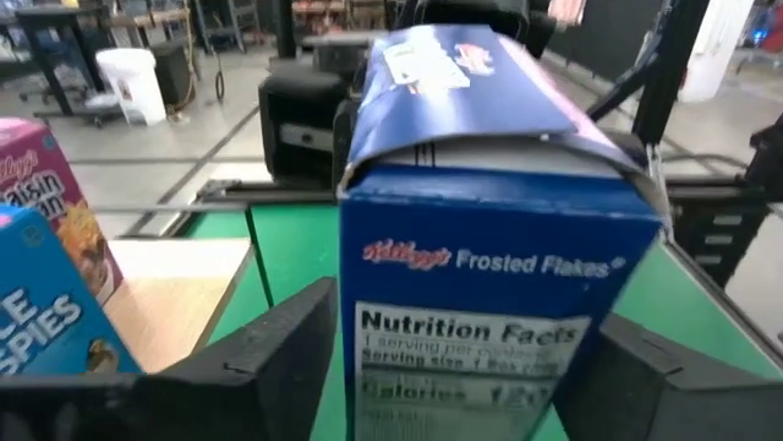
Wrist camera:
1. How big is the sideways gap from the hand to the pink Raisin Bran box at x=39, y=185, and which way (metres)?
left: 0.215 metres
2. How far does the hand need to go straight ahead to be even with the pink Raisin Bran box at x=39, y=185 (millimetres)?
roughly 123 millimetres
